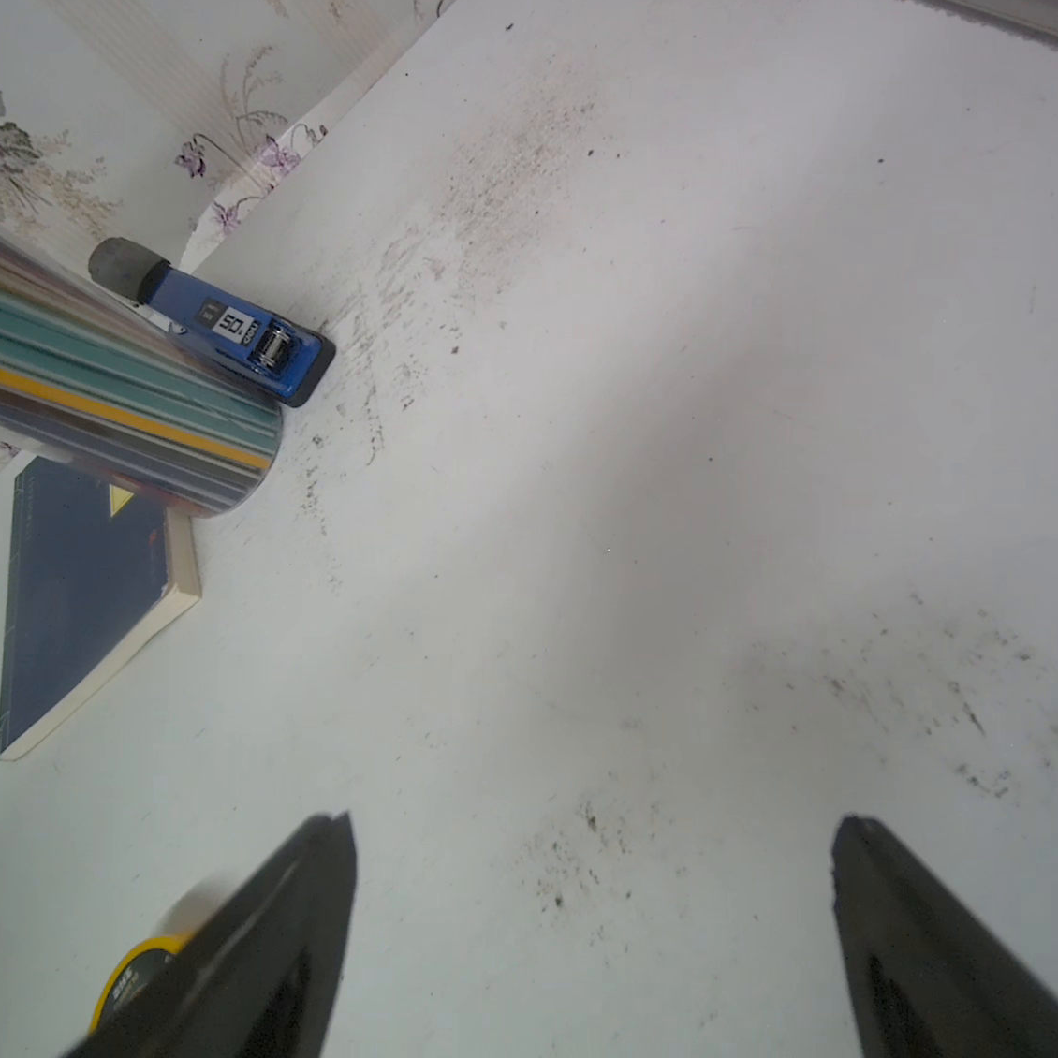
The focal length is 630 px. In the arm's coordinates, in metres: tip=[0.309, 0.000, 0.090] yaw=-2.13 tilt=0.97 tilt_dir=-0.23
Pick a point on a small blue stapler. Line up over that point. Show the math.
Small blue stapler: pixel (248, 336)
Spot straight below the gripper: (719, 834)
Error right in the picture ≈ -0.202 m
Error up in the picture ≈ 0.195 m
Picture right, in the arm's axes = (cos(yaw), sin(yaw)) = (cos(-2.13), sin(-2.13)) = (-0.531, -0.848)
Picture up, in the arm's axes = (-sin(yaw), cos(yaw)) = (0.848, -0.531)
Move = error right × picture right + error up × picture up = -0.202 × (-0.531, -0.848) + 0.195 × (0.848, -0.531) = (0.273, 0.068) m
New position = tip + move = (0.309, 0.000) + (0.273, 0.068) = (0.582, 0.068) m
Length of the move = √(0.273² + 0.068²) = 0.281 m
Lined up to begin with (within 0.02 m)? 0.281 ≥ 0.02, so no
